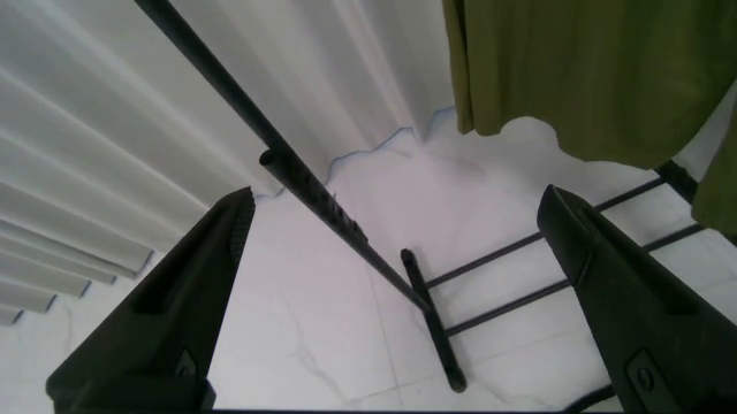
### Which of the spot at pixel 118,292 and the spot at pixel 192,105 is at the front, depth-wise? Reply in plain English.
From the camera's viewpoint, the closer of the spot at pixel 118,292 and the spot at pixel 192,105 is the spot at pixel 192,105.

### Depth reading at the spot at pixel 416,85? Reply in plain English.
From where the picture was taken, the spot at pixel 416,85 is about 122.8cm away.

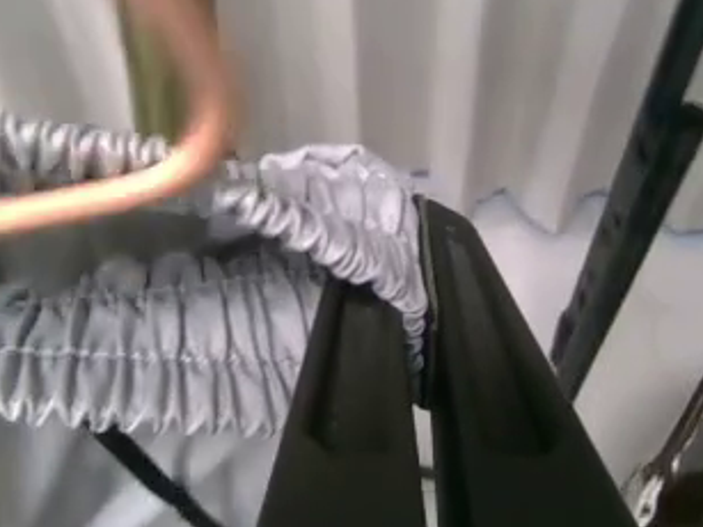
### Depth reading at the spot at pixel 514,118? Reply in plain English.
From where the picture was taken, the spot at pixel 514,118 is about 117.2cm away.

